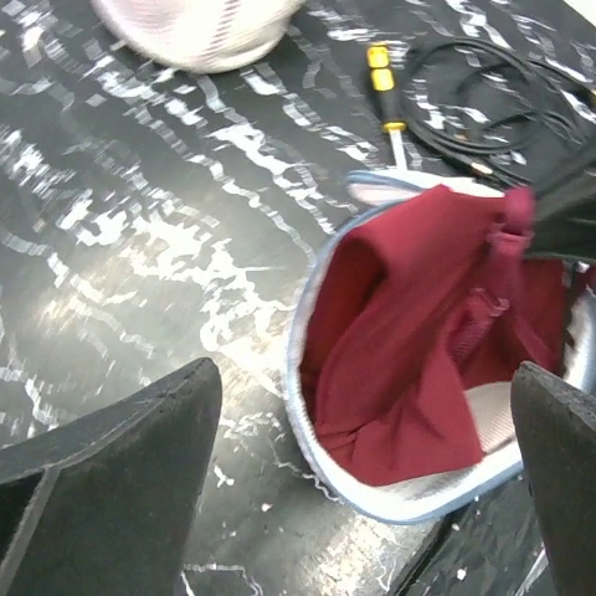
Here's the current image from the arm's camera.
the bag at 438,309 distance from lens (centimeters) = 22.8
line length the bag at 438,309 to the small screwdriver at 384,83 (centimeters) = 31.0
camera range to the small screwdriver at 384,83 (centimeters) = 46.8
